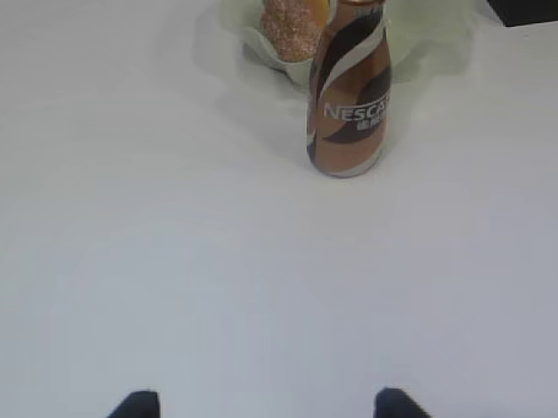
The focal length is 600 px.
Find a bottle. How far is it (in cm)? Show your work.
Pixel: (350, 68)
Edges: (311, 85), (389, 90)
Size in the image = sqrt((389 - 311)^2 + (90 - 85)^2) = 78 px
Actual size ≈ 5.3 cm
Distance = focal length * actual size / size in the image = 600 * 5.3 / 78 = 40.8 cm
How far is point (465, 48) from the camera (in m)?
0.553
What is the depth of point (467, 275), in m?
0.400
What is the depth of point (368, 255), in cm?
41.5
